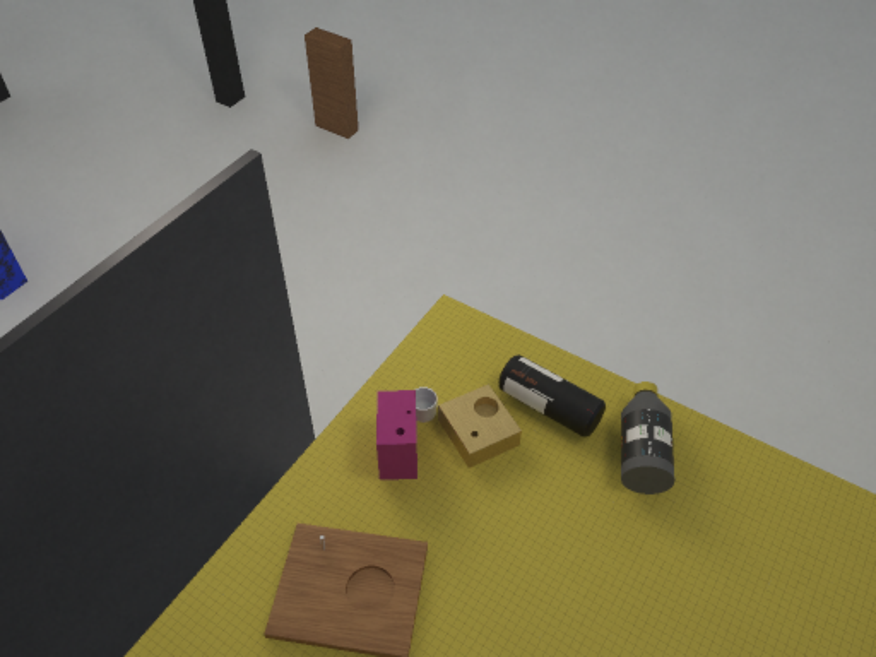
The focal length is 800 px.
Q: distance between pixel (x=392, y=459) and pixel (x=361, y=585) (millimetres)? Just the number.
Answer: 147
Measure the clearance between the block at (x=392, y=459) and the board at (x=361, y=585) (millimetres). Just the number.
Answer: 77
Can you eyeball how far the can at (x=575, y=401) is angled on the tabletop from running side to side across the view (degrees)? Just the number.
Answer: 36
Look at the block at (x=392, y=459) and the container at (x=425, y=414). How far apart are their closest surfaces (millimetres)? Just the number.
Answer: 7
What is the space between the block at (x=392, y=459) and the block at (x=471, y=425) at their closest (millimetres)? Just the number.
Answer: 30
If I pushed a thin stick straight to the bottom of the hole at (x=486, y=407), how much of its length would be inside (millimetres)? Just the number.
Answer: 15
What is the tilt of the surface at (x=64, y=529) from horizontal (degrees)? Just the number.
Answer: 90
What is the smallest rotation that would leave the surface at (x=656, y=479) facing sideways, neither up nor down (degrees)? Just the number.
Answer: 0
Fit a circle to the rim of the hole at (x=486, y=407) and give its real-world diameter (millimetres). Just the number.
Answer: 32
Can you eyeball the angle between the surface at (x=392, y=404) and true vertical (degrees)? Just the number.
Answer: 90
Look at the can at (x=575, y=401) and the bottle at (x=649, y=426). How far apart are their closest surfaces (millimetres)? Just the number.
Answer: 20
